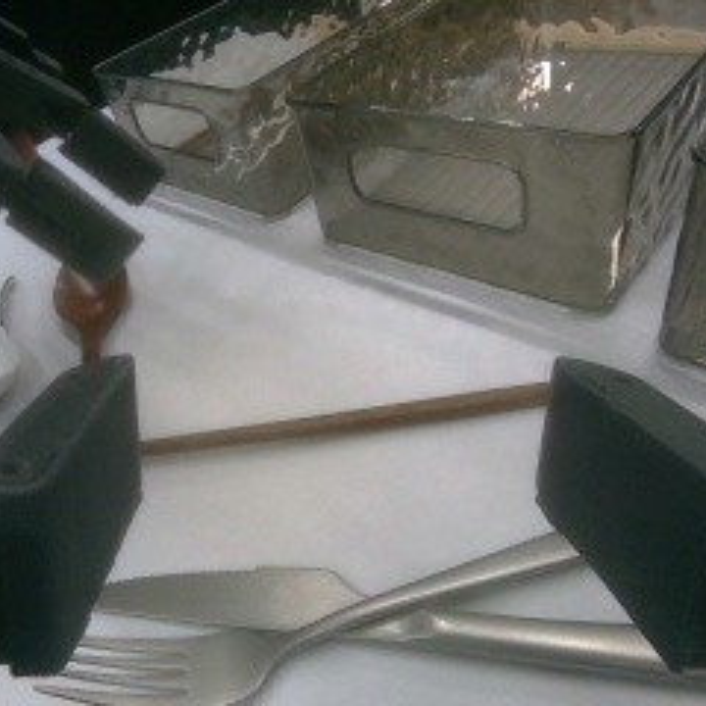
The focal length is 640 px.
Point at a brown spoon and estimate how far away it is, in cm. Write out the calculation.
Pixel: (89, 301)
Endpoints: (58, 313), (117, 316)
Apparent size = sqrt((117 - 58)^2 + (316 - 313)^2) = 59 px
Actual size ≈ 3.1 cm
Distance from the camera = focal length * actual size / apparent size = 640 * 3.1 / 59 = 33.6 cm
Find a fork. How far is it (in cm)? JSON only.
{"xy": [207, 669], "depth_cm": 18.1}
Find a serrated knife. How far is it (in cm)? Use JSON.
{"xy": [272, 595], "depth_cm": 19.5}
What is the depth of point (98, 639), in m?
0.200
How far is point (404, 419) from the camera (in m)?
0.237
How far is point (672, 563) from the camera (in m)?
0.073
